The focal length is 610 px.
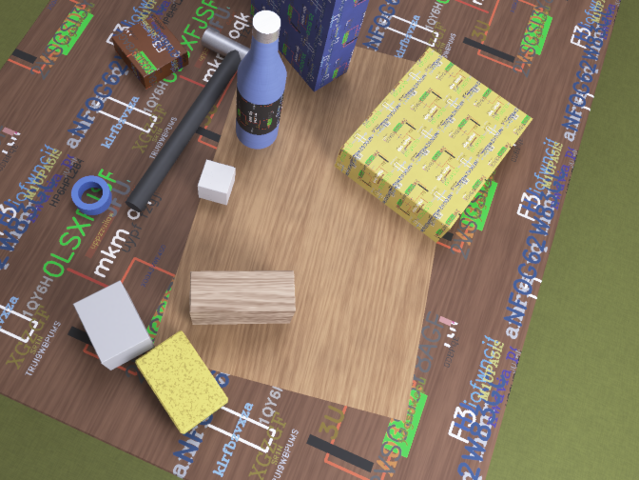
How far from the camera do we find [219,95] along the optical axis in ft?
2.824

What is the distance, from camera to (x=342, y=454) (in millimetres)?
738

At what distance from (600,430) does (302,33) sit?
1.376m

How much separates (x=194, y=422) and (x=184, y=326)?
123 millimetres

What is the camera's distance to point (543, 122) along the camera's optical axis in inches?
36.96

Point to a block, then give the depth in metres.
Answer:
[242,297], 0.708 metres

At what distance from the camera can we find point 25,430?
145.6cm

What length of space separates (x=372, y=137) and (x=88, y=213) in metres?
0.389

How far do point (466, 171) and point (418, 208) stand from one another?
8.5 cm

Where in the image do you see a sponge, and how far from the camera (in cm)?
(182, 382), 70.6 cm

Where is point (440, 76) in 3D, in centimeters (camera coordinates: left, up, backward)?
(-16.9, 22.9, -87.2)

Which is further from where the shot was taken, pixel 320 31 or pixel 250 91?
pixel 320 31

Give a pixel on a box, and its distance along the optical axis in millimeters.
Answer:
(113,326), 688 millimeters

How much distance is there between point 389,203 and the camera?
845mm

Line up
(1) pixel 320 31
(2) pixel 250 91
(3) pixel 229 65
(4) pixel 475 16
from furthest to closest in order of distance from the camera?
(4) pixel 475 16, (3) pixel 229 65, (1) pixel 320 31, (2) pixel 250 91

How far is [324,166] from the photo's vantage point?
86.3 centimetres

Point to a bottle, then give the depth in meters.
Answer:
[261, 85], 0.718 meters

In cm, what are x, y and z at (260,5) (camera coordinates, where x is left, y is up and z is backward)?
(8.7, 34.0, -88.3)

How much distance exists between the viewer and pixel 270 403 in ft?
2.445

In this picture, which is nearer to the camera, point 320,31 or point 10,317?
point 10,317

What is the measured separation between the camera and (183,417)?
0.694m
